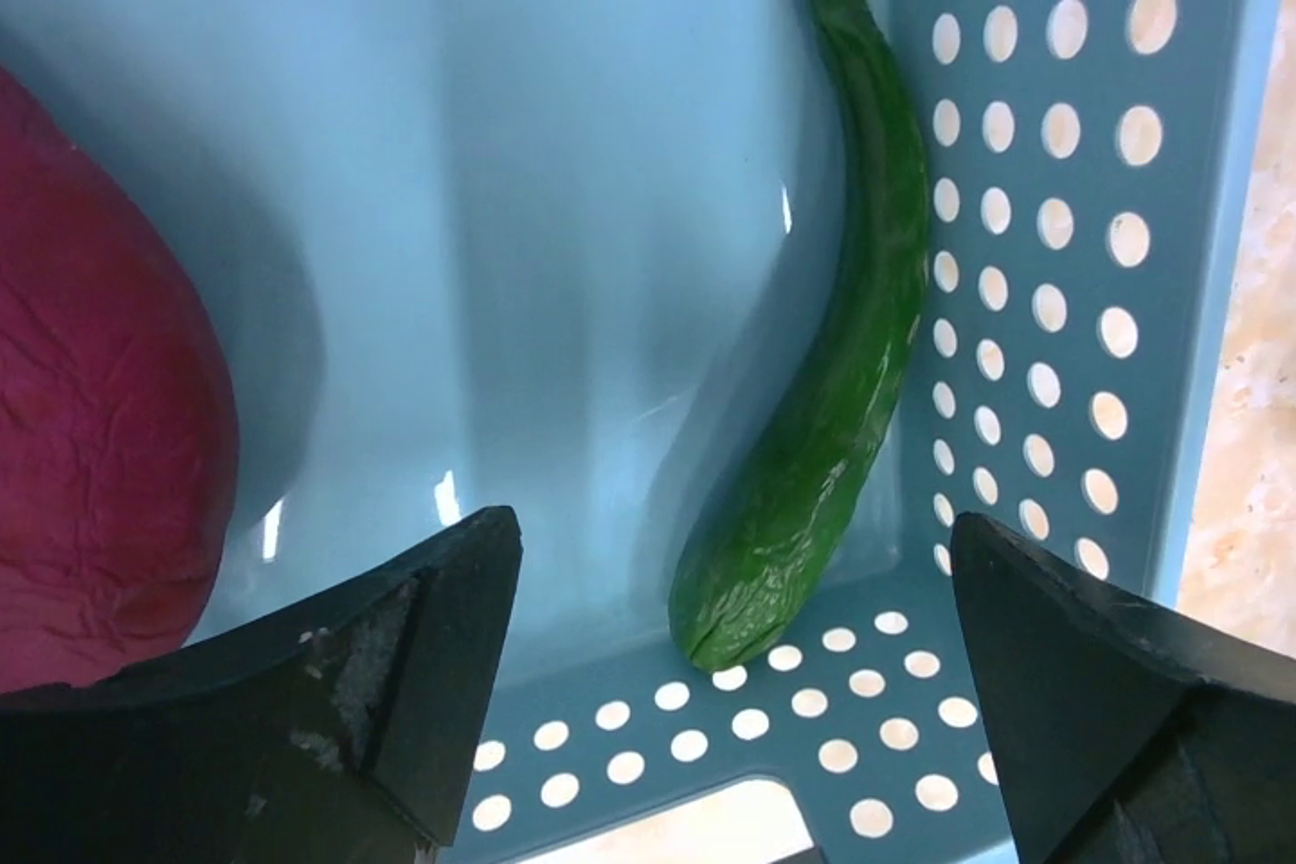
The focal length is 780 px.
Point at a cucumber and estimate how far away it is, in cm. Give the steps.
Pixel: (855, 324)
Edges: (747, 661), (890, 51)
Size in the image = sqrt((890 - 747)^2 + (661 - 51)^2) = 627 px
Real size ≈ 13.6 cm
Distance = focal length * real size / size in the image = 780 * 13.6 / 627 = 16.9 cm
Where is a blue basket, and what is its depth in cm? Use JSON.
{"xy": [549, 270], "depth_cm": 16.1}
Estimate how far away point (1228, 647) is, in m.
0.084
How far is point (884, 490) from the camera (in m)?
0.209
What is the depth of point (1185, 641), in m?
0.084
